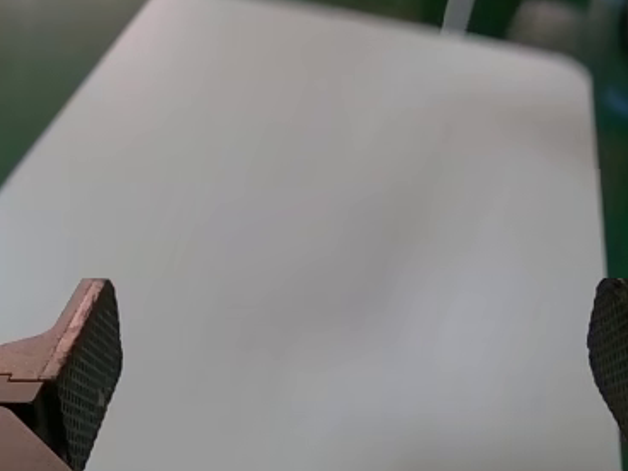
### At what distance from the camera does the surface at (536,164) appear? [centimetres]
~78.5 centimetres.

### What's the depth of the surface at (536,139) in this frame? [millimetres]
~815 millimetres.

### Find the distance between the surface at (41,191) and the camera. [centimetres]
~61.8 centimetres.

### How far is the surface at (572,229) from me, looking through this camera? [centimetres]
~72.9 centimetres.

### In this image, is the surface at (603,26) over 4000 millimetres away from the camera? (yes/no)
No.

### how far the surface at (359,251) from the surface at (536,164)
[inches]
~9.9 inches.

